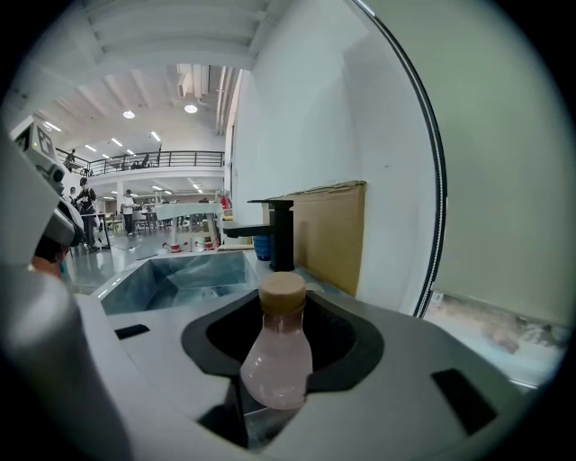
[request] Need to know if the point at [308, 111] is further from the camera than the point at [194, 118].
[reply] Nope
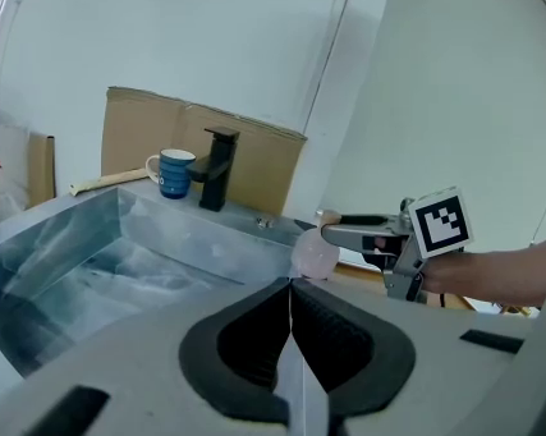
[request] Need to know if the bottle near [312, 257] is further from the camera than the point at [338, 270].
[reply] Nope
